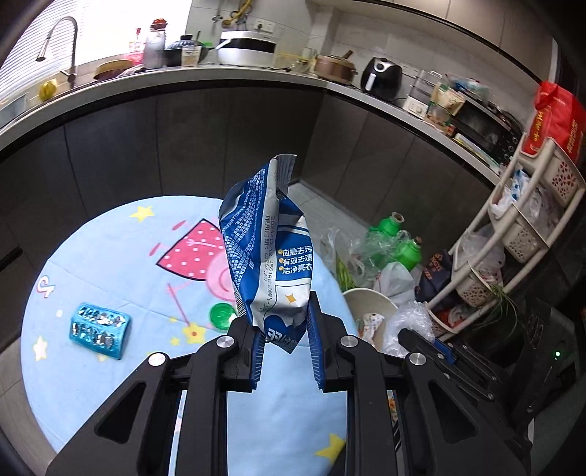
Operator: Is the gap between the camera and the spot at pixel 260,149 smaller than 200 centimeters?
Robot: Yes
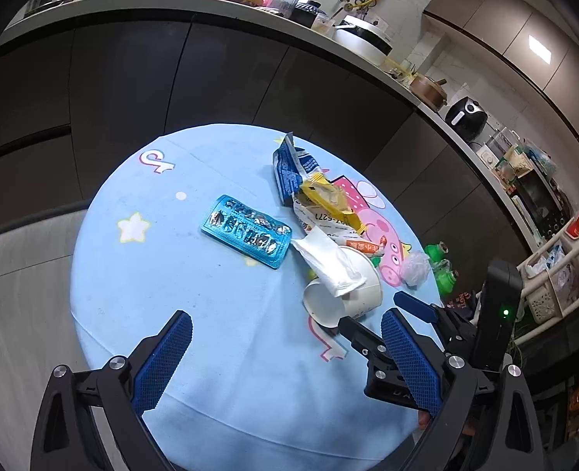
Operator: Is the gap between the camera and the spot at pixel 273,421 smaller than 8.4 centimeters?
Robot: No
